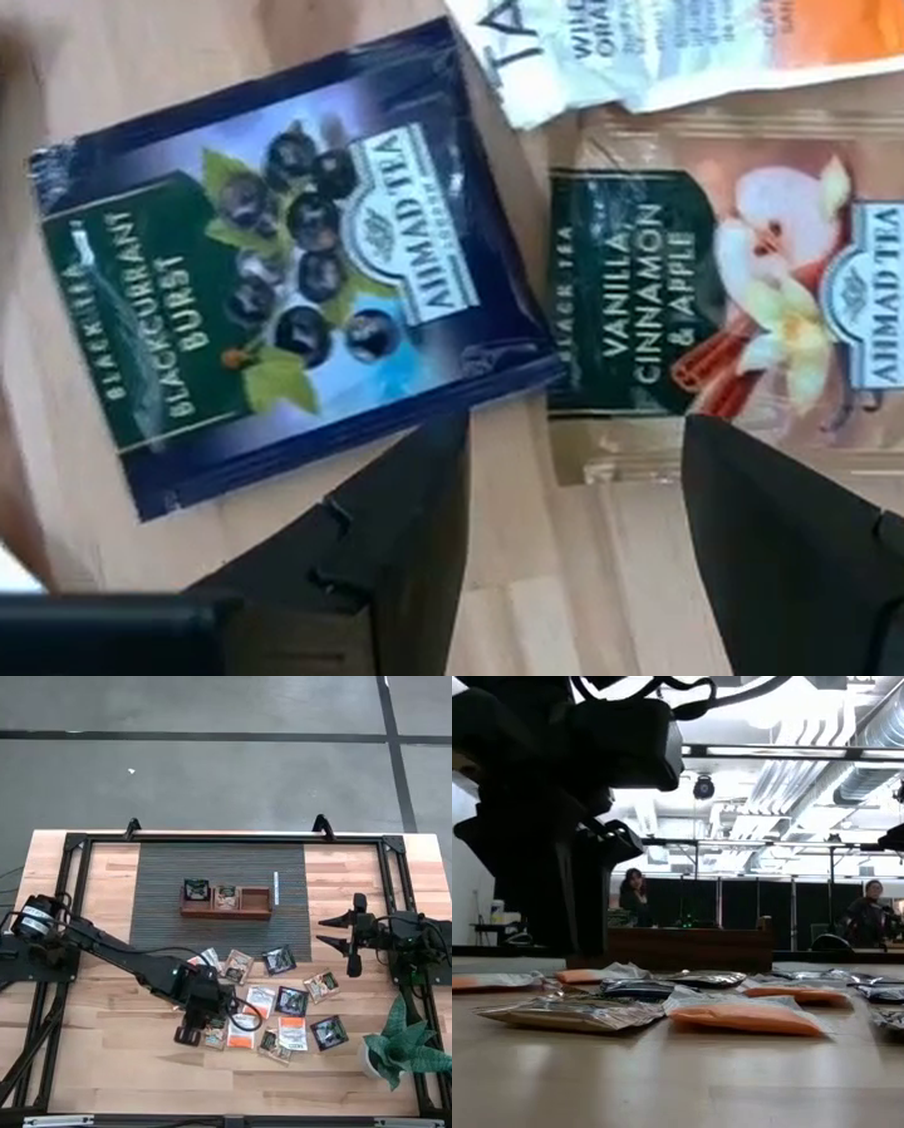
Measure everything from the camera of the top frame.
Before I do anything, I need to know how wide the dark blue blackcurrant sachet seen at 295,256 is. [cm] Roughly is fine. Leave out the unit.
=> 7
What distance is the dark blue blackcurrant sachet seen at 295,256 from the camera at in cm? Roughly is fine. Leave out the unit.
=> 13
